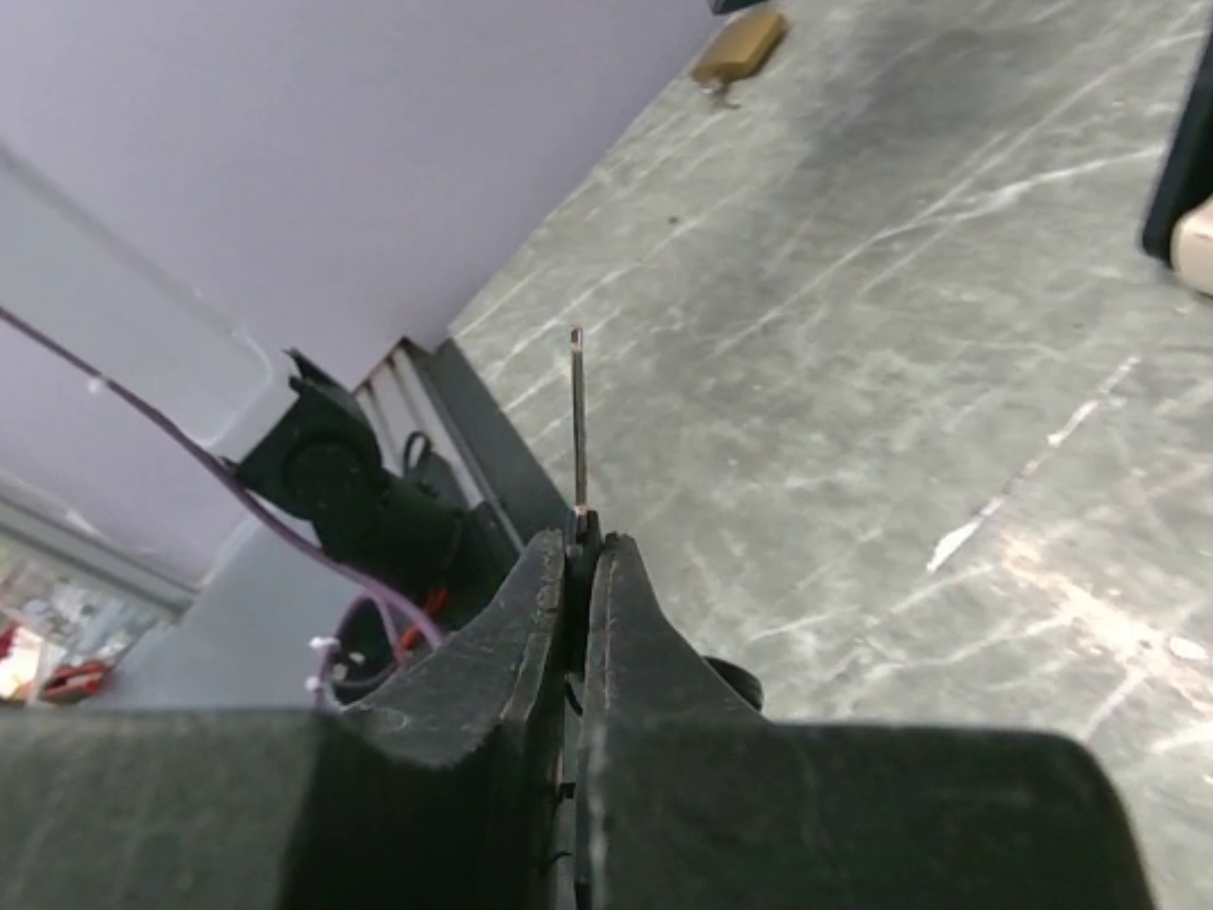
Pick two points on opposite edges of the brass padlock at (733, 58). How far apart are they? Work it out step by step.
Real size ≈ 7.3 cm
Edges: (708, 89), (775, 9)
Size in the image = √((775 − 708)² + (89 − 9)²) = 104 px
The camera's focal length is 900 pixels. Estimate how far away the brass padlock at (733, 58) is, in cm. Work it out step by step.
Distance from the camera = focal length × real size / size in the image = 900 × 7.3 / 104 = 63.2 cm
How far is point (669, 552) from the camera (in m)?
0.432
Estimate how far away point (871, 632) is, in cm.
33.8
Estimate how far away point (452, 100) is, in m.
0.711
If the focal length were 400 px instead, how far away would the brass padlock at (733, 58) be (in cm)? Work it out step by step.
Distance from the camera = focal length × real size / size in the image = 400 × 7.3 / 104 = 28.1 cm
